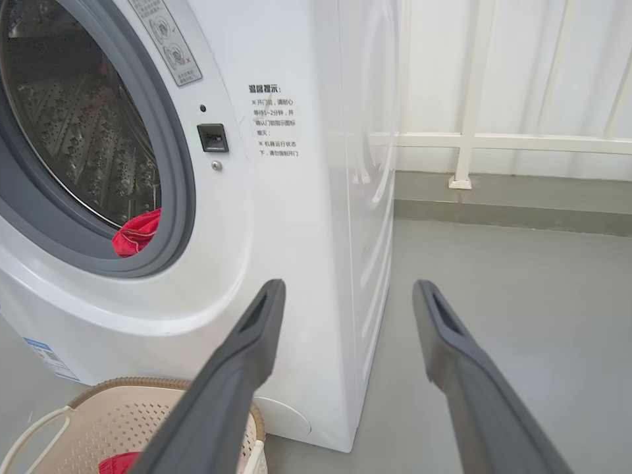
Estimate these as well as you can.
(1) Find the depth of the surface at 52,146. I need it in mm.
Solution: 457 mm.
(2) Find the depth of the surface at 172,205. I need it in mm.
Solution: 294 mm.
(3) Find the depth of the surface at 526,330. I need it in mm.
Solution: 578 mm.
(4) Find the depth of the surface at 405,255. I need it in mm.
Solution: 810 mm.
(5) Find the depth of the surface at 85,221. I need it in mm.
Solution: 444 mm.
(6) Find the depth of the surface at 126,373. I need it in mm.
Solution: 496 mm.
